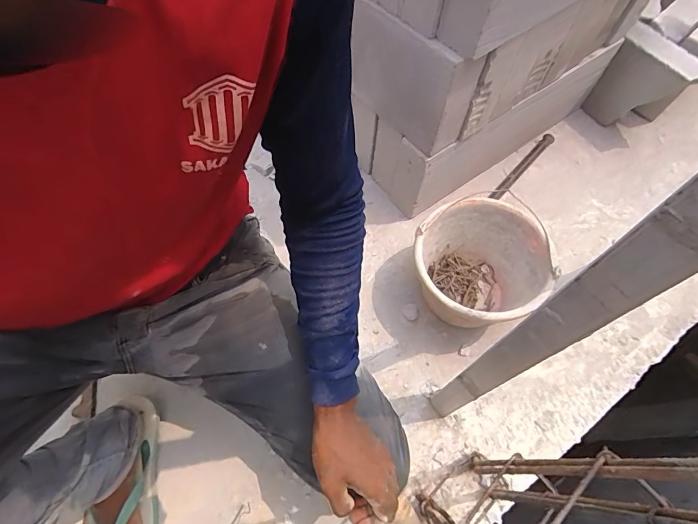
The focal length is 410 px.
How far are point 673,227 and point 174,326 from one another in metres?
0.467

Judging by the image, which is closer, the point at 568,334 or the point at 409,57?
the point at 568,334

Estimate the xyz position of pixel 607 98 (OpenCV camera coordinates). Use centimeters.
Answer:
(62.3, -39.8, 105.2)

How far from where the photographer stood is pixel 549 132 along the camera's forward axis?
1.076 m

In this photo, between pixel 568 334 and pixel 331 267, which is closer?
pixel 568 334

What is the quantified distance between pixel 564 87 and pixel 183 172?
102.4cm

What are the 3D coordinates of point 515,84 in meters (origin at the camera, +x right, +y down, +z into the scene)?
(0.307, -0.332, 0.793)

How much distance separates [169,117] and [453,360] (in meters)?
0.679

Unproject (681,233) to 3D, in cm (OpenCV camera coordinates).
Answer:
(17.4, -1.5, 23.1)

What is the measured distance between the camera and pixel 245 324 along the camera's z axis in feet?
1.697

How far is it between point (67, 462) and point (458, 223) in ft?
2.505

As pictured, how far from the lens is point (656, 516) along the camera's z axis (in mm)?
353

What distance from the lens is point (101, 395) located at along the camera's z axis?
2.409 feet

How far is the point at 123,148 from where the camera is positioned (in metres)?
0.257

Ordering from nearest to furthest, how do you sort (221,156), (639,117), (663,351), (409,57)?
(221,156) < (409,57) < (663,351) < (639,117)

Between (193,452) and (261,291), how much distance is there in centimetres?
38.0

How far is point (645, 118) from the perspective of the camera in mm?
1096

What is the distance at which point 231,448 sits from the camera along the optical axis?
713mm

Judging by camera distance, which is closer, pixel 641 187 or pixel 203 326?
pixel 203 326

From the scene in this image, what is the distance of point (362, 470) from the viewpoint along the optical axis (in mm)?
448

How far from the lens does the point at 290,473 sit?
2.282 feet

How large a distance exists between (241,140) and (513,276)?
0.661 metres

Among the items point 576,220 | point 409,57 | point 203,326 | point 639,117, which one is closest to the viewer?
point 203,326
